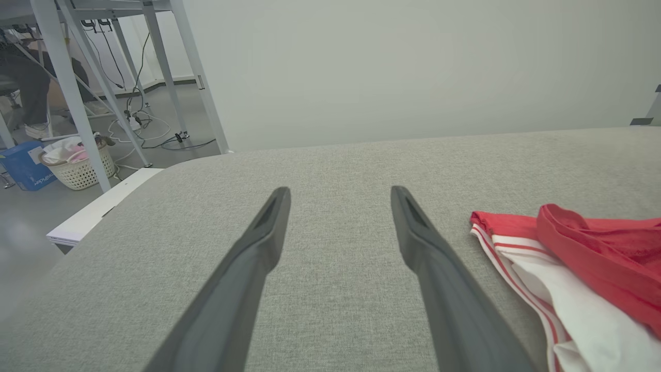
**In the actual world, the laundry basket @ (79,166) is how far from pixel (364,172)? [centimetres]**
133.2 cm

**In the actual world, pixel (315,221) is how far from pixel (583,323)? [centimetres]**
22.5 cm

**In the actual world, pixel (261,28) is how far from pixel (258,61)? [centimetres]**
7.3 cm

